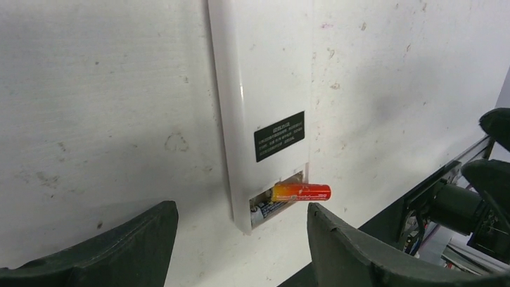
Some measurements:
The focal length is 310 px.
When the small black sticker is moved to the remote control, is the motion up or down in the image? Answer in JSON.
Answer:
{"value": "up"}
Is 2.7 in of forward travel too little to carry the fingertips to the point where they line up with the small black sticker? Answer in JSON.
Answer:
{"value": false}
Quick one: is the gripper right or left of the small black sticker in the frame? Answer in JSON.
Answer:
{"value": "left"}
